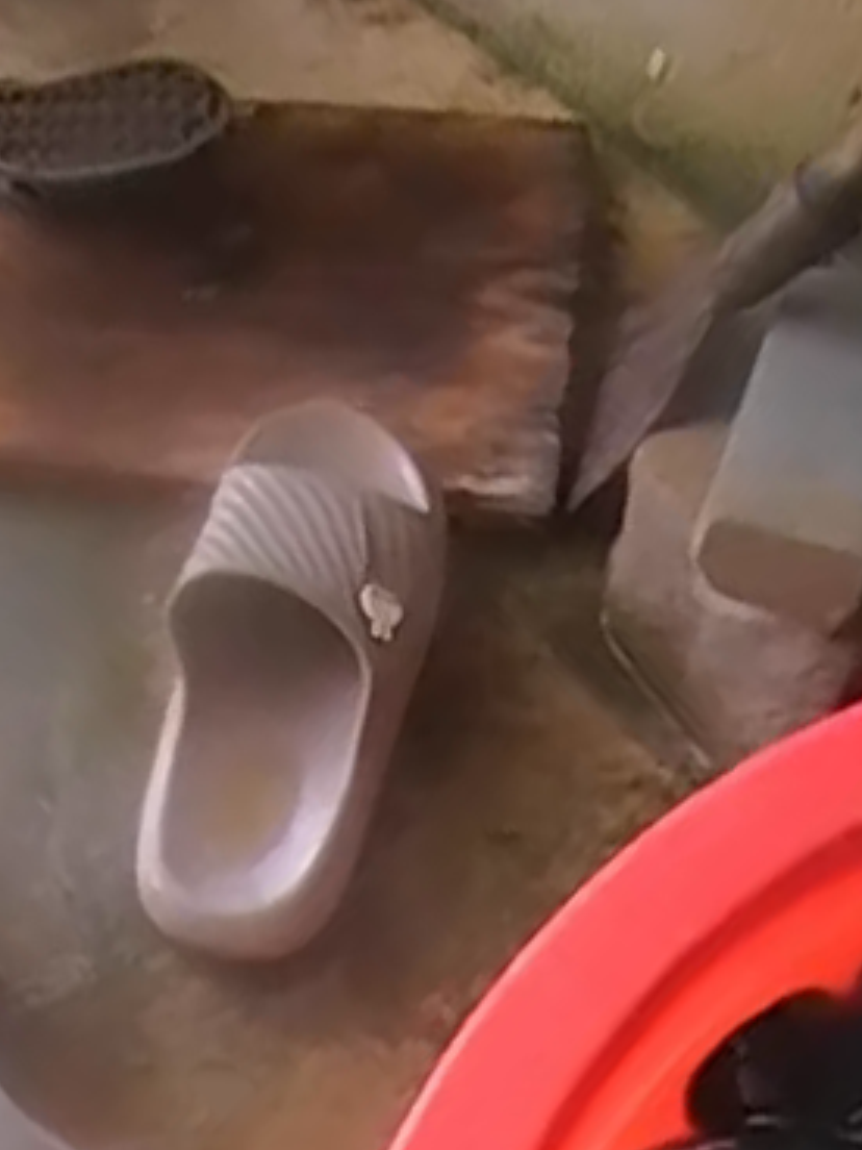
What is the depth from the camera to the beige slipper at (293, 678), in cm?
78.9
